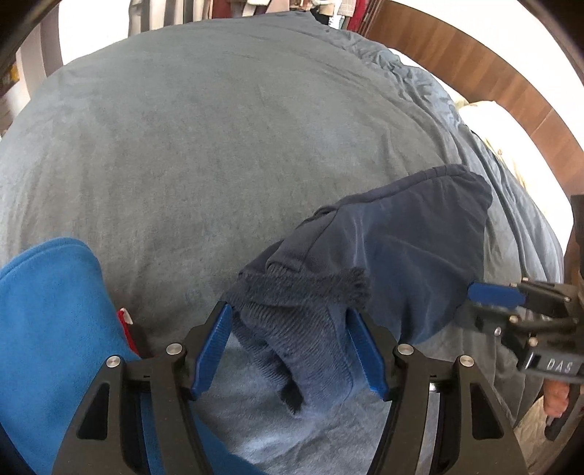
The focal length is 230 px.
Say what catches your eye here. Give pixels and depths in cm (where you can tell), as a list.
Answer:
- grey-blue bedcover (201, 146): 21.7 cm
- bright blue garment (47, 311)
- navy pants (402, 256): 18.6 cm

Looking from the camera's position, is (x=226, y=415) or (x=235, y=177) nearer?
(x=226, y=415)

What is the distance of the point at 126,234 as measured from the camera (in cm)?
15.9

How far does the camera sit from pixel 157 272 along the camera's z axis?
15.5cm

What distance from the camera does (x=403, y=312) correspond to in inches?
6.73

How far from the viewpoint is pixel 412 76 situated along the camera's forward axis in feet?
1.744

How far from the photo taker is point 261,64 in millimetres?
360

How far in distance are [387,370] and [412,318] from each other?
13.1 centimetres

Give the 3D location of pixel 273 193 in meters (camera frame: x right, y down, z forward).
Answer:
(-0.016, -0.052, 0.209)

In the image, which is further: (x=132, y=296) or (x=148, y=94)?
(x=148, y=94)

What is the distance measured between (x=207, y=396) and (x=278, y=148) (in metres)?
0.251

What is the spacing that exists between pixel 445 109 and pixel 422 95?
0.090 metres

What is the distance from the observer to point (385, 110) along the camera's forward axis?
1.238ft

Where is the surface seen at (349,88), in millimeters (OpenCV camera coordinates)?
(126, -343, 385)

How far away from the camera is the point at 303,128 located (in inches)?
10.63

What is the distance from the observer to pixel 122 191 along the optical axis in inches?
6.85

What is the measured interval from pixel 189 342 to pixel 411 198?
10.37 inches

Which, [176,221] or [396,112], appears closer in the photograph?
[176,221]
